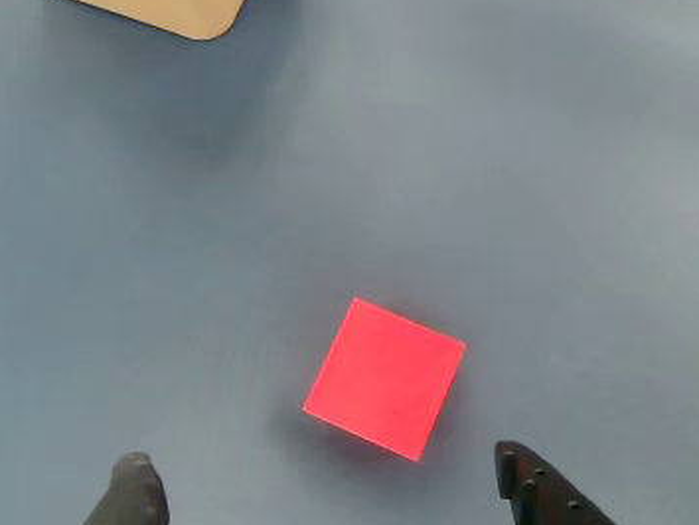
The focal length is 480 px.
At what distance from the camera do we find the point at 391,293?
0.655 ft

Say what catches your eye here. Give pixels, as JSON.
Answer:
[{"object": "red cube", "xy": [386, 379]}]

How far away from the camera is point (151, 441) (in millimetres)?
196

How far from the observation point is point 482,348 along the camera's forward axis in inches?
7.48

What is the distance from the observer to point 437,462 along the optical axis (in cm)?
18.0
